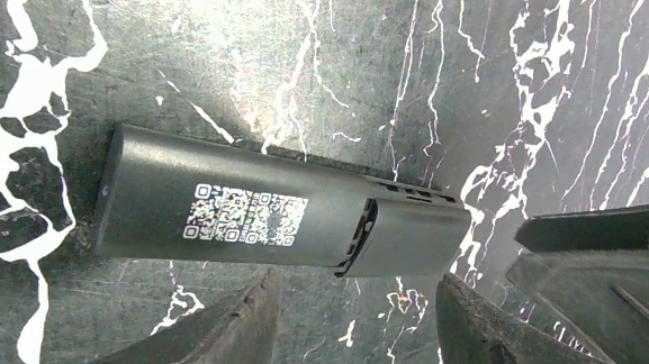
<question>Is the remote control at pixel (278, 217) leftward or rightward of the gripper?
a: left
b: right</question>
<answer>a: left</answer>
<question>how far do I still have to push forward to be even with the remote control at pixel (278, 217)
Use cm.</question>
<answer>2.5 cm</answer>
